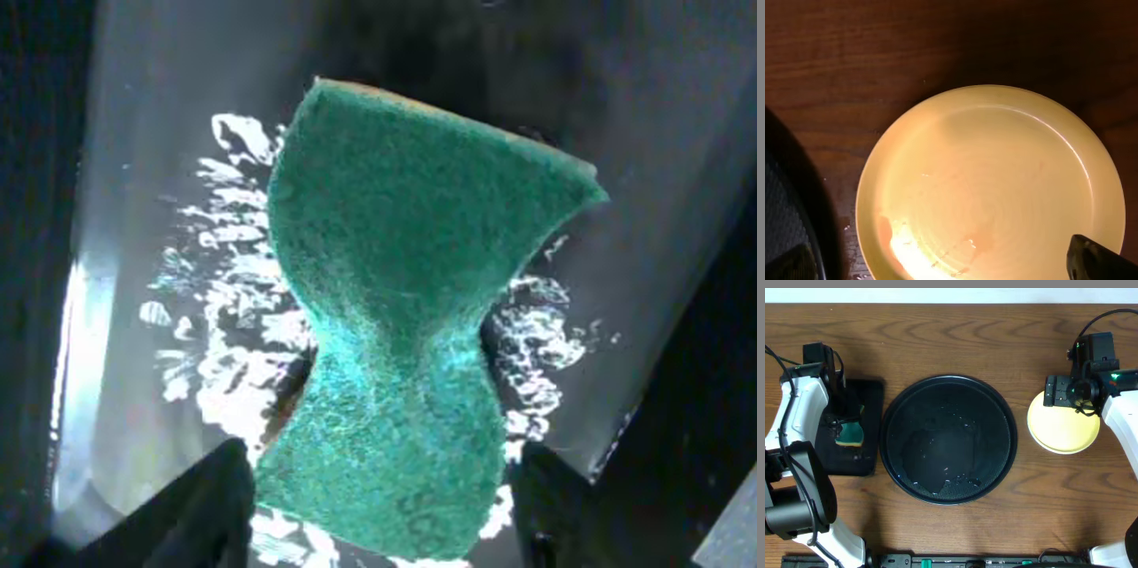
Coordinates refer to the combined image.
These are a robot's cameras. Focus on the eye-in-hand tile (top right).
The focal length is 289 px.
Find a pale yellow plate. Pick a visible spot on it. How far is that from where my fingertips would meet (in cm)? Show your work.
Where the fingertips would meet: at (931, 263), depth ≈ 9.5 cm
Pale yellow plate: at (989, 199), depth ≈ 22.5 cm
Forward = object depth − fingertip depth = 22.5 − 9.5 = 13.0 cm
Right of the fingertips ≈ 4.5 cm
Down from the fingertips ≈ -0.2 cm
Total distance = √(forward² + right² + down²) = √(13.0² + 4.5² + (-0.2)²) = 13.8 cm
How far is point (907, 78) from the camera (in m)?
0.231
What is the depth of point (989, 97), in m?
0.201
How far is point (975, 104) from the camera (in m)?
0.206
